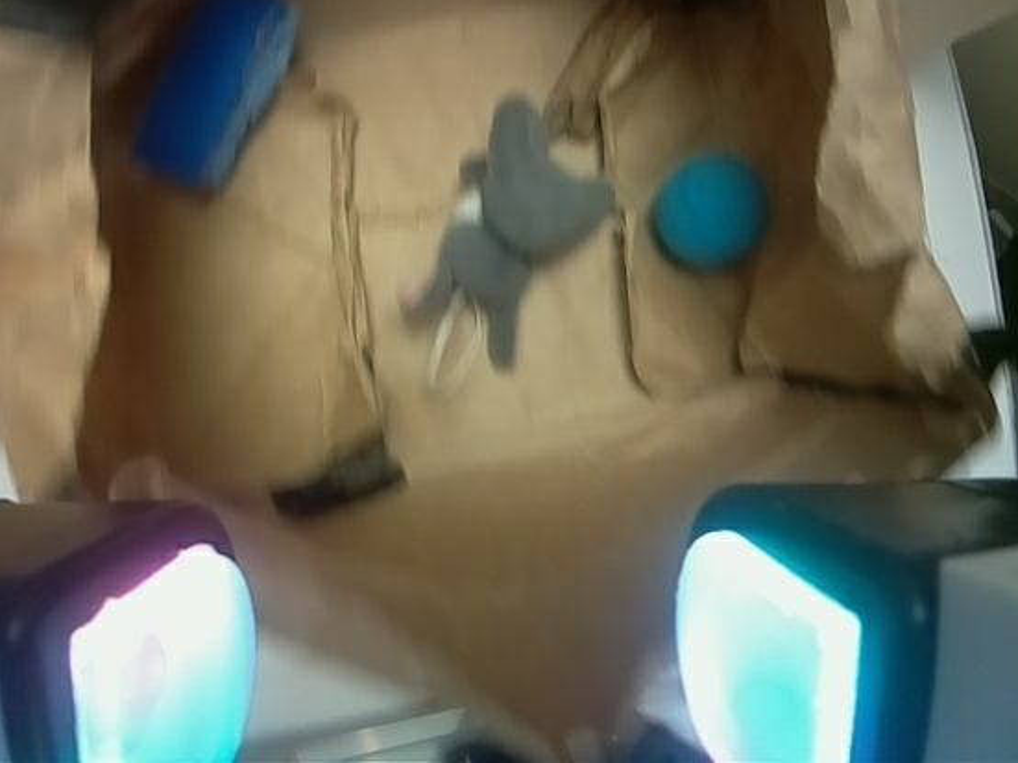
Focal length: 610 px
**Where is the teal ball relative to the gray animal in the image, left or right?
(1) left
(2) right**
2

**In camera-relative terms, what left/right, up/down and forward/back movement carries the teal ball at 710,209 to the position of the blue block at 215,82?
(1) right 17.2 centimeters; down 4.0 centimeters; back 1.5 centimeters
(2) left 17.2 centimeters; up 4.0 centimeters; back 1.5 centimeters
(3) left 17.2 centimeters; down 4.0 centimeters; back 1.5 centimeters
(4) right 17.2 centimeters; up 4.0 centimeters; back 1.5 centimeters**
2

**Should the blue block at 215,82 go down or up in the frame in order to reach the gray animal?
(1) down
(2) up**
1

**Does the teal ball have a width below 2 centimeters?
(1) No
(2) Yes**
1

